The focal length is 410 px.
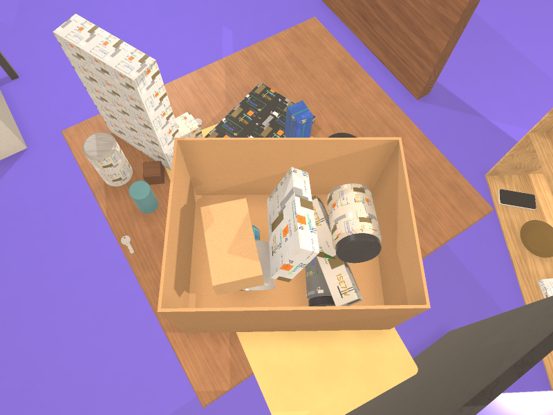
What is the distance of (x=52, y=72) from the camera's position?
1850 millimetres

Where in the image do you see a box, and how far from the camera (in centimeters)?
[122,87], 72.1 centimeters

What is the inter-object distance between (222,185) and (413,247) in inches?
16.24

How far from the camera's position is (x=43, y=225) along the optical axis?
1546 mm

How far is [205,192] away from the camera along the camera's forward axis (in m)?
0.904

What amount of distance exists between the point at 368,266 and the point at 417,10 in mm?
1194

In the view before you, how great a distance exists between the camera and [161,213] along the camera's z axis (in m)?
0.898

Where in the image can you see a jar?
(353, 223)

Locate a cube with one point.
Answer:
(153,172)

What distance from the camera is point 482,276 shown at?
151.0 centimetres

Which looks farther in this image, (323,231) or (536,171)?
(536,171)

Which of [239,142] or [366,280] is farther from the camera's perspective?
[366,280]

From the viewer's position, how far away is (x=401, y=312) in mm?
640

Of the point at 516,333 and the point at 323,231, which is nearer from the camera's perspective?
the point at 323,231

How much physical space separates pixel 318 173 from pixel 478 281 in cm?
99.1

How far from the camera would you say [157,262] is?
2.795 ft

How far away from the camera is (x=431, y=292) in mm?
1480

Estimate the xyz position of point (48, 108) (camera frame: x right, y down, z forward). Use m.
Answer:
(-0.980, -0.427, 1.769)

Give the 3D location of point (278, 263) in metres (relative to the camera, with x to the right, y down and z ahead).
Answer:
(0.003, 0.093, 0.676)

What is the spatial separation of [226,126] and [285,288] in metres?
0.408
